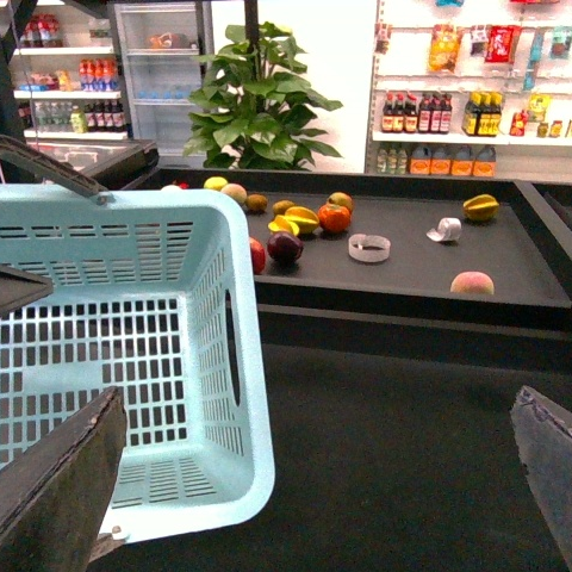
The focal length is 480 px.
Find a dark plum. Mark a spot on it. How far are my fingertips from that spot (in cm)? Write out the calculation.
Where the fingertips would meet: pixel (307, 398), depth ≈ 10.0 cm
Dark plum: pixel (286, 248), depth ≈ 110.9 cm
Forward = object depth − fingertip depth = 110.9 − 10.0 = 100.9 cm
Right of the fingertips ≈ 3.1 cm
Down from the fingertips ≈ -12.4 cm
Distance = √(forward² + right² + down²) = √(100.9² + 3.1² + (-12.4)²) = 101.7 cm
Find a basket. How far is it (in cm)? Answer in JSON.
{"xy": [126, 321], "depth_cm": 57.9}
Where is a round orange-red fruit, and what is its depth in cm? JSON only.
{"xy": [334, 219], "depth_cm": 125.8}
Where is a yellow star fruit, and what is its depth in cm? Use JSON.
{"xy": [479, 206], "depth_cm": 130.7}
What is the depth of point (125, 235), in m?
0.460
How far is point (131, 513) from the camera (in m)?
0.381
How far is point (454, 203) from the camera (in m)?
1.430
